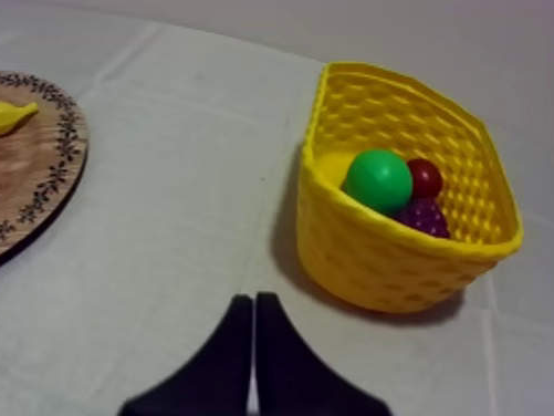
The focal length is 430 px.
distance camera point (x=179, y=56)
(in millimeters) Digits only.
530
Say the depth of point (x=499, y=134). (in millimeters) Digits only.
612
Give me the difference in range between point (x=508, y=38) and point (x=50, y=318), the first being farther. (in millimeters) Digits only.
296
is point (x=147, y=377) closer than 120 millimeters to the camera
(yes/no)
no
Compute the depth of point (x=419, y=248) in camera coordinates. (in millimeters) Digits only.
245
